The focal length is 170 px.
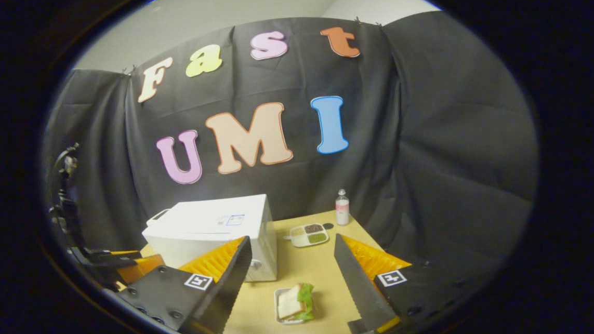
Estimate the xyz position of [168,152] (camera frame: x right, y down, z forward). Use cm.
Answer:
(-66.6, -8.8, 68.4)

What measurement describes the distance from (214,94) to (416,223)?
1337mm

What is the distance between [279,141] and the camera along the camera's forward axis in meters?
0.749

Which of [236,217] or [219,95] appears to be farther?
[219,95]

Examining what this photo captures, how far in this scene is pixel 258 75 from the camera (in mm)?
669

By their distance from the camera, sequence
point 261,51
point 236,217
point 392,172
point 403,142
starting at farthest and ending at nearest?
point 392,172 → point 403,142 → point 261,51 → point 236,217

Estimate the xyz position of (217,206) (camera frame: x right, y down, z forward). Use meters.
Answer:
(-0.283, 0.160, 0.540)

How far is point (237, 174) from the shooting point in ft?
2.518

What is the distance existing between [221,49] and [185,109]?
41.2 cm

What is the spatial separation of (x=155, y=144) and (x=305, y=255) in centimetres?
95.8

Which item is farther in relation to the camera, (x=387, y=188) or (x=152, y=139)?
(x=387, y=188)

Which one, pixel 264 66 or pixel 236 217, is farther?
pixel 264 66

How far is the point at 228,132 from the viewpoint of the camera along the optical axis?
0.705 m

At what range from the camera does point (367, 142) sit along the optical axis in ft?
2.609

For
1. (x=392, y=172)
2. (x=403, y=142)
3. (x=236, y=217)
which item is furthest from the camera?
(x=392, y=172)

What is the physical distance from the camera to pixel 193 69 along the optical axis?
60.4 centimetres

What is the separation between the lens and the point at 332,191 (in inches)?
33.58

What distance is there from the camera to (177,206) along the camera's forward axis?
54.5cm

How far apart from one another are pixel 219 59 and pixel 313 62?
0.480 meters

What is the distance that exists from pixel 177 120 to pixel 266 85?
0.486m

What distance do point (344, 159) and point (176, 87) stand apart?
99.5cm

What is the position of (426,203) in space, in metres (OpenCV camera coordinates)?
(0.699, 0.222, 0.682)

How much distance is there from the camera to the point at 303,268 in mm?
481
